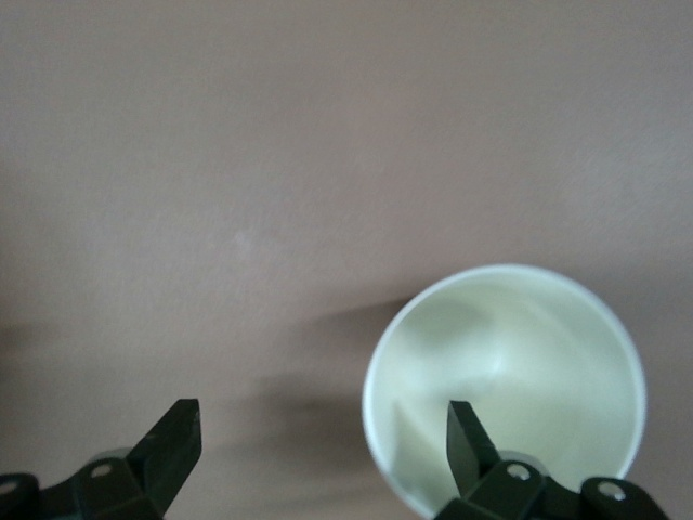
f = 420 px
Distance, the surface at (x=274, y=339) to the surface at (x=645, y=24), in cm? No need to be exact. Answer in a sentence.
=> Between the surface at (x=274, y=339) and the surface at (x=645, y=24), the distance is 23 cm.
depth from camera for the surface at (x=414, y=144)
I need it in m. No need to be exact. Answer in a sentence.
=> The estimated depth of the surface at (x=414, y=144) from the camera is 0.20 m.
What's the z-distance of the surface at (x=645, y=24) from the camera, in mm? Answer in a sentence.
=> From where the picture was taken, the surface at (x=645, y=24) is about 200 mm away.
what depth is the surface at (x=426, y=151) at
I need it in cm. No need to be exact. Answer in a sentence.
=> The camera sees the surface at (x=426, y=151) at a depth of 20 cm.
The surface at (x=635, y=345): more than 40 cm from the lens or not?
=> Nope
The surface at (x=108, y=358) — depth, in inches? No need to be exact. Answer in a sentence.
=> The estimated depth of the surface at (x=108, y=358) from the camera is 8 in.
